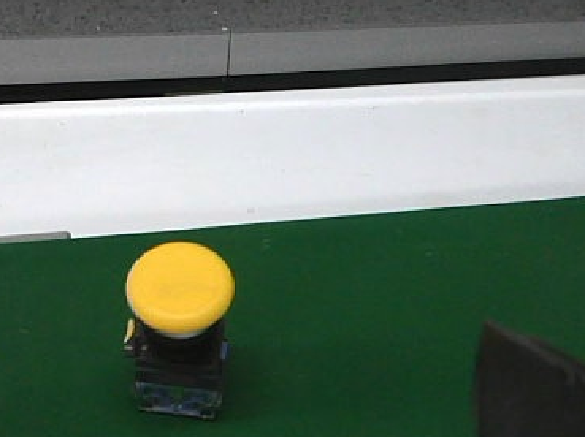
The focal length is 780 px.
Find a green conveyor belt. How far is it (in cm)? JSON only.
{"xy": [359, 312], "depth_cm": 35.4}
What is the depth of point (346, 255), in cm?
37.6
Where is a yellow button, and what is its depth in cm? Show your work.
Position in the image: (179, 285)
Opposite edges: (145, 322), (215, 252)
Span in pixels = sqrt((215 - 145)^2 + (322 - 252)^2) = 99 px
Real span: about 3.6 cm
Depth = focal length * real span / span in pixels = 780 * 3.6 / 99 = 28.4 cm
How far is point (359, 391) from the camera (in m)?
0.328
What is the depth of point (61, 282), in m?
0.362
